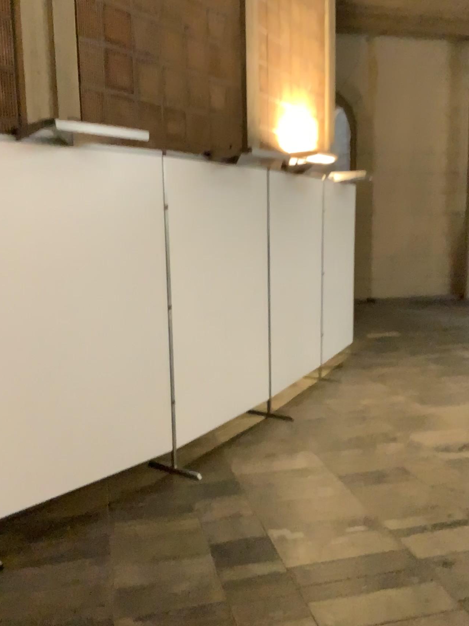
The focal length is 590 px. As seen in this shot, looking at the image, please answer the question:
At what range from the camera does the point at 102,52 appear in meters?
3.45

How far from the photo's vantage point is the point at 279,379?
4940mm

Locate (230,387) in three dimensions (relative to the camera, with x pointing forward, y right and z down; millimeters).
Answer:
(4287, -31, 540)

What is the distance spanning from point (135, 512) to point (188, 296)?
133cm

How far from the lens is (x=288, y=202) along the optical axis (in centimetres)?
485

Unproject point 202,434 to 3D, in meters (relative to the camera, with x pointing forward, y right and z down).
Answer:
(4.01, -0.22, 0.82)

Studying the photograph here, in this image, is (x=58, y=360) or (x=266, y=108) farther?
(x=266, y=108)

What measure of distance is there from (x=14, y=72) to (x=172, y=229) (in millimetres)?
1178

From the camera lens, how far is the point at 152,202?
11.3 feet

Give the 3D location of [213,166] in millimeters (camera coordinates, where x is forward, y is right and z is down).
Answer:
(3910, -138, -968)

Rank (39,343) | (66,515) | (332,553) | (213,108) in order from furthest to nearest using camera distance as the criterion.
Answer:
(213,108)
(66,515)
(39,343)
(332,553)

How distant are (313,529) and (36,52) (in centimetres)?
283

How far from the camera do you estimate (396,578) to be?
8.39ft

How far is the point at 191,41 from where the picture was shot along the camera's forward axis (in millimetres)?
4125

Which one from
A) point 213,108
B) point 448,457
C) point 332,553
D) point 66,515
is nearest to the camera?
point 332,553

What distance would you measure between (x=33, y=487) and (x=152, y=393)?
85cm

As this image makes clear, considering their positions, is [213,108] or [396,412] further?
[396,412]

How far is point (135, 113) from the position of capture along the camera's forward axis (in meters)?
3.70

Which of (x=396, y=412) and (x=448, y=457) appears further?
(x=396, y=412)

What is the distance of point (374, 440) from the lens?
4124mm

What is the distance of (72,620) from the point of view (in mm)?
2338

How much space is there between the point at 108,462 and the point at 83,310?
89 cm

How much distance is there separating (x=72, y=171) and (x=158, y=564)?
6.39 ft
